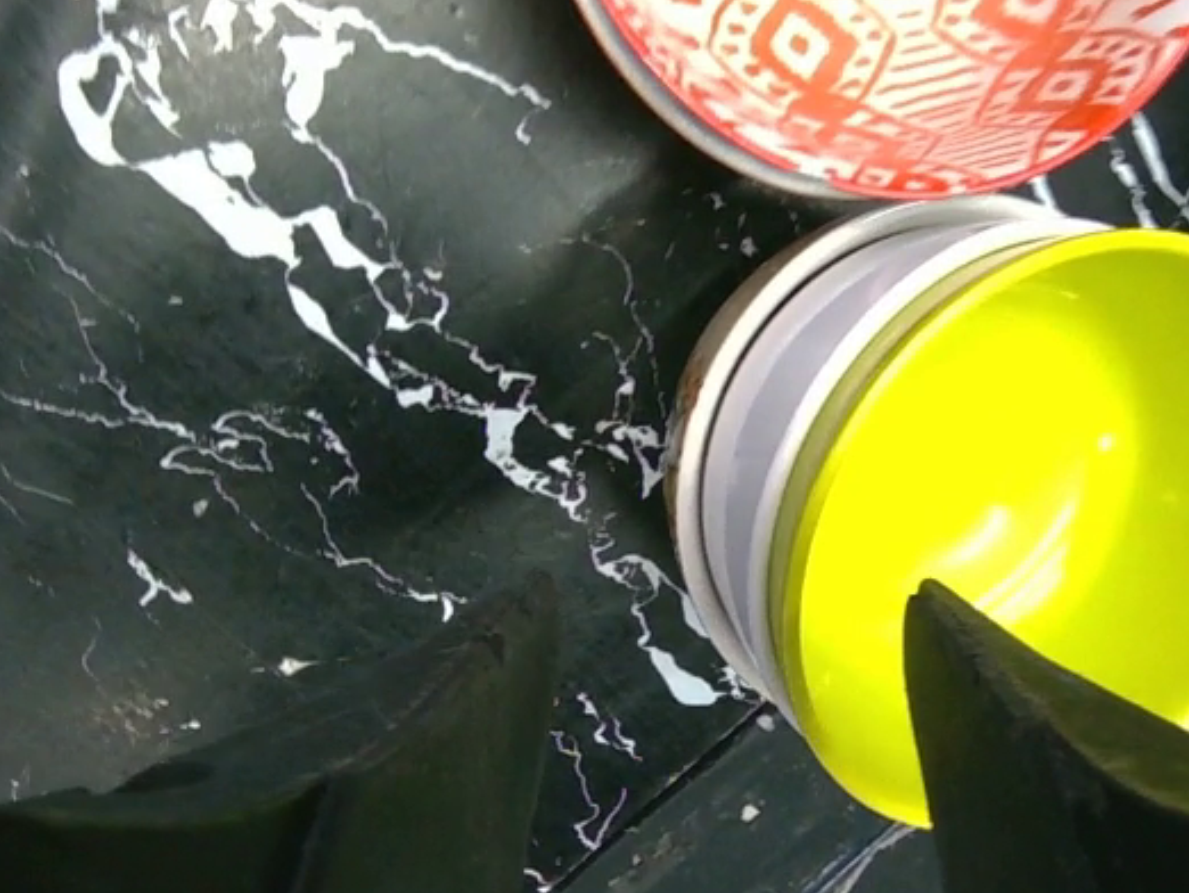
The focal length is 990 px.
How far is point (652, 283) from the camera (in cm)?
23.2
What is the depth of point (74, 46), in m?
0.181
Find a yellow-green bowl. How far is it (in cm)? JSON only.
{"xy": [1064, 459], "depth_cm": 21.6}
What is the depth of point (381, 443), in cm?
22.2
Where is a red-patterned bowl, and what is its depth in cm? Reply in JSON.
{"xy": [898, 60], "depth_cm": 19.7}
